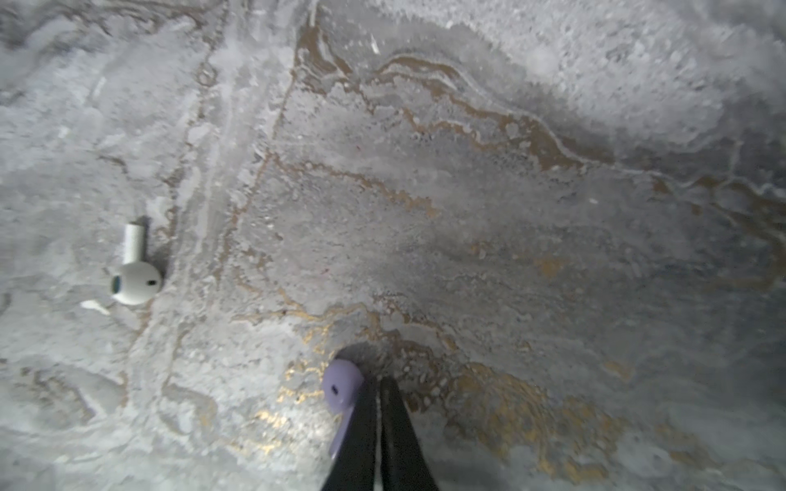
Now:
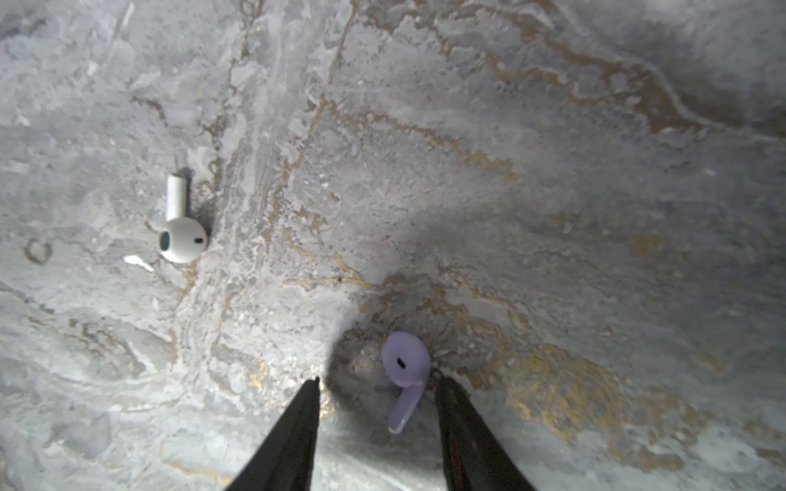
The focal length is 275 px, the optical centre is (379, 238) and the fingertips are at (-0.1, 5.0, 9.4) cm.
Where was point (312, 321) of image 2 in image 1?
[259, 355]
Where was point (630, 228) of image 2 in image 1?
[534, 251]
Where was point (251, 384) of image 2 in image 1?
[199, 422]
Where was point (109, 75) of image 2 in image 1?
[78, 137]
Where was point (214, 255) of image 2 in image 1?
[168, 295]
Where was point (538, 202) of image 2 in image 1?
[455, 233]
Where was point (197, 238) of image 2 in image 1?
[150, 280]
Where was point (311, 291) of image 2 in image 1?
[258, 326]
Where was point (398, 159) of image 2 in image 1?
[333, 201]
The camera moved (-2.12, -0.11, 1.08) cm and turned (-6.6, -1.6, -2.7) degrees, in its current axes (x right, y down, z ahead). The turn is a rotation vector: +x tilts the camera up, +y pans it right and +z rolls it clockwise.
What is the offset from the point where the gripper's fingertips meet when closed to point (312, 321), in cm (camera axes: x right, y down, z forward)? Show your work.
Match in image 1: (259, 355)
Lens distortion: small
Without the rotation = (259, 355) rotated by (6.6, 1.6, 2.7) degrees = (268, 313)
Shift in x = 268 − 312 = -44 px
Pixels from centre = 268 − 379 = -111 px
Depth = (focal length × move right − pixels from centre × move ahead) ÷ shift = (275 × (-2.12) − (-111) × 1.08) ÷ (-44) = (-583 − (-119.88)) ÷ (-44) = -463.12 ÷ (-44) = 10.5 cm
Right of the camera ≈ -2.6 cm
Down from the camera ≈ 3.0 cm
From the fingertips = (right, down, depth) − fingertips = (-2.6, 3.0, 10.5) − (-0.1, 5.0, 9.4) = (-2.5, -2.0, 1.1) cm
Between the fingers? no
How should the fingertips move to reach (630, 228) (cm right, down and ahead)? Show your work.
Match in image 1: (534, 251)
Lens distortion: small
Without the rotation = (534, 251) rotated by (6.6, 1.6, 2.7) degrees = (544, 227)
Shift in x = 544 − 630 = -86 px
Pixels from centre = 544 − 379 = 165 px
Depth = (focal length × move right − pixels from centre × move ahead) ÷ shift = (275 × (-2.12) − 165 × 1.08) ÷ (-86) = (-583 − 178.2) ÷ (-86) = -761.2 ÷ (-86) = 8.9 cm
Right of the camera = (x − centre x) × depth ÷ focal length = (630 − 379) × 8.9 ÷ 275 = 8.1 cm
Down from the camera = (y − centre y) × depth ÷ focal length = (228 − 238) × 8.9 ÷ 275 = -0.3 cm
From the fingertips = (right, down, depth) − fingertips = (8.1, -0.3, 8.9) − (-0.1, 5.0, 9.4) = (8.2, -5.3, -0.5) cm
Between the fingers? no
